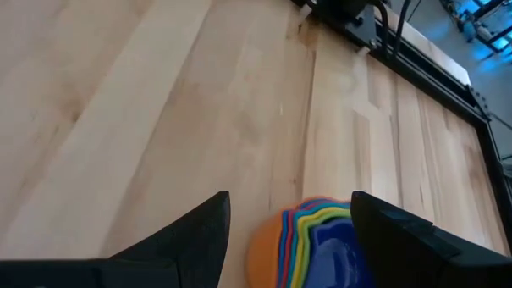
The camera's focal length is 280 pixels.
Which way should you move, and how far in each direction, so you point directly at the black frame rail at column 366, row 32? Tell me briefly.
Answer:
Roughly 5.2 inches right and 3.2 inches up.
how far forward along the tool axis is the black frame rail at column 366, row 32 relative to the finger tips
Answer in a sentence.
Answer:
It's 13.3 inches.
